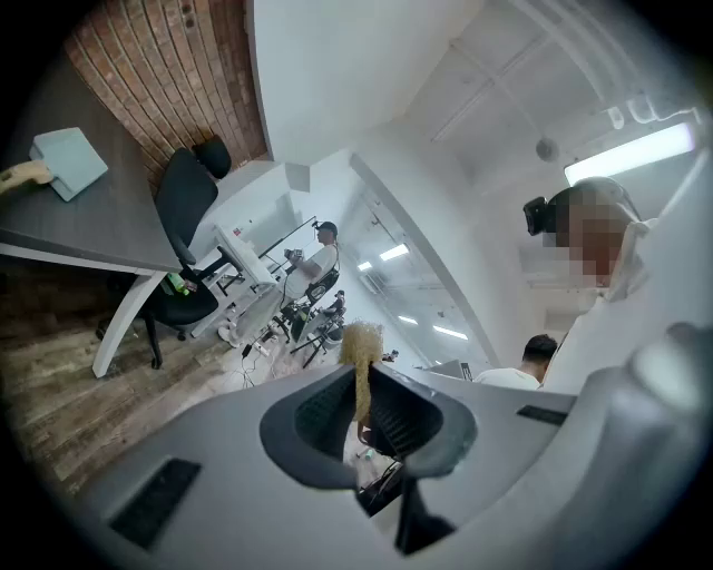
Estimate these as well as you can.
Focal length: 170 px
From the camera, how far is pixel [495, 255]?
4.5 feet
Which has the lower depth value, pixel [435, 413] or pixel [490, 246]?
pixel [435, 413]
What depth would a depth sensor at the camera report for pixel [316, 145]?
3.5 feet
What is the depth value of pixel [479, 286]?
4.9 feet
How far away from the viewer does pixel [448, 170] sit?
4.5 feet
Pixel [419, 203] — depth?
4.7 feet
